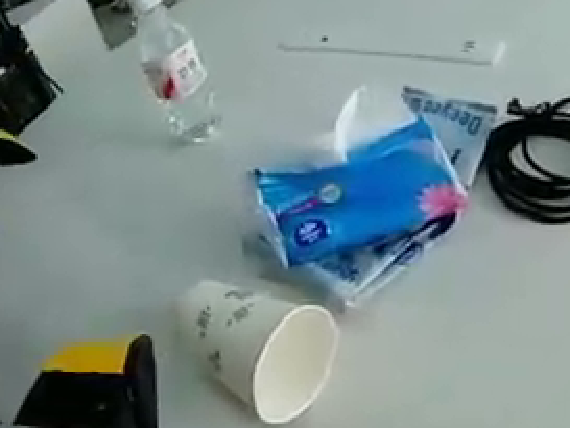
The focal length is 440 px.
- How much distance separates the camera from the spot at pixel (132,88)?
a. 271.1cm b. 68.8cm c. 136.6cm d. 538.1cm
- b.
- Say the depth of the spot at pixel (97,389).
a. 8.5cm b. 5.2cm
- a.
- For this image, determine the depth of the spot at pixel (276,295).
a. 16.3cm b. 33.7cm
- b.
- Give me the range from the camera to the spot at pixel (211,155).
a. 16.7cm b. 48.3cm c. 28.4cm d. 82.2cm
- b.
- Estimate the distance from the camera to the spot at pixel (495,218).
a. 257.0cm b. 62.9cm c. 127.1cm d. 31.1cm
- d.
- Need to know if the spot at pixel (303,406) is further from the camera than the spot at pixel (516,97).
a. No b. Yes
- a.
